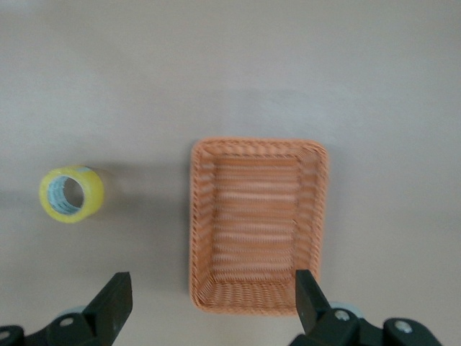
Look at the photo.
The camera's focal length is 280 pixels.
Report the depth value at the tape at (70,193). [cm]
I'd estimate 59 cm.
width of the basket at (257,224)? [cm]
Around 24 cm across.
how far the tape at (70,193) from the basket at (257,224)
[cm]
About 40 cm, straight-line.
